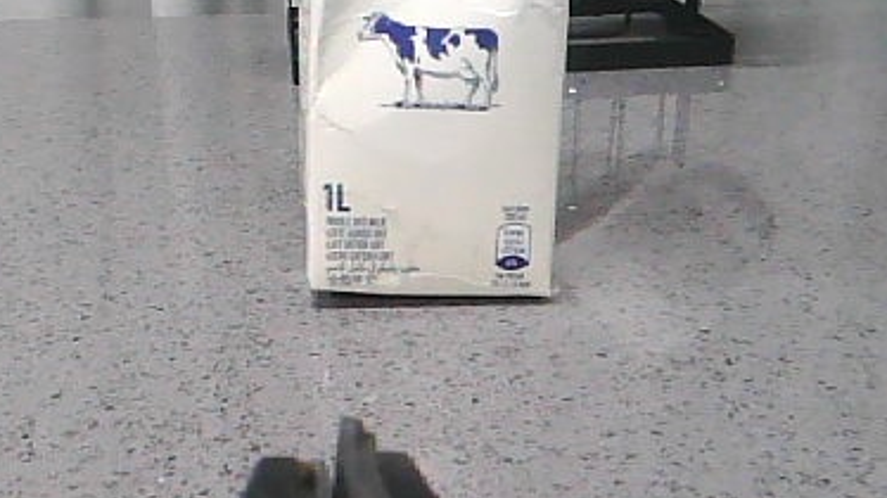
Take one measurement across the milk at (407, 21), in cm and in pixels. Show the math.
Real size ≈ 7.3 cm
Edge pixels: (299, 20), (564, 24)
Apparent size = sqrt((564 - 299)^2 + (24 - 20)^2) = 265 px
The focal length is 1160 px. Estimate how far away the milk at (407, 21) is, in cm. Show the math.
Depth = focal length * real size / apparent size = 1160 * 7.3 / 265 = 32.0 cm
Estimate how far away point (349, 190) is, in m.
0.34
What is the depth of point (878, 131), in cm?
49.7
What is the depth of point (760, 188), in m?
0.44
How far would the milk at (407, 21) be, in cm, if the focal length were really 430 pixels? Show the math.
Depth = focal length * real size / apparent size = 430 * 7.3 / 265 = 11.8 cm
